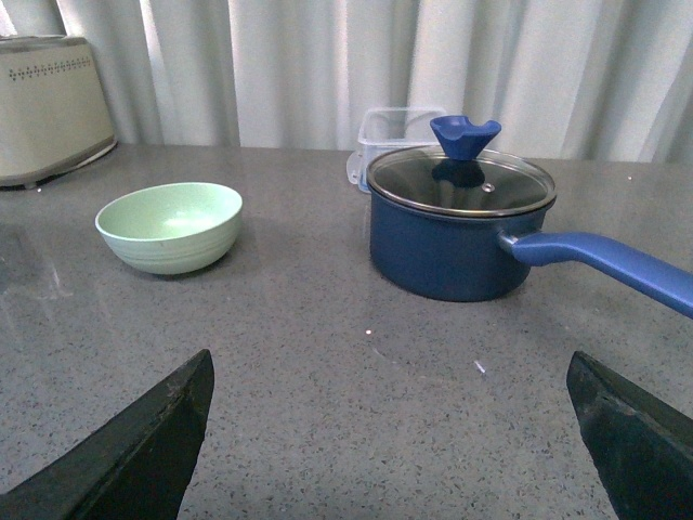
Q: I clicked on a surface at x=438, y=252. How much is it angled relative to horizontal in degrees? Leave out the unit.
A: 86
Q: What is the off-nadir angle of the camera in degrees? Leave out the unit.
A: 59
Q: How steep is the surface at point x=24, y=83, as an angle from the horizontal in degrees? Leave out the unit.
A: 90
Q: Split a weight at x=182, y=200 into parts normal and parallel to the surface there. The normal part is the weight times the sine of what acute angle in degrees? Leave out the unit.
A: 15
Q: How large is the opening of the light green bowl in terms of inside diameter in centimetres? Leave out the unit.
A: 12
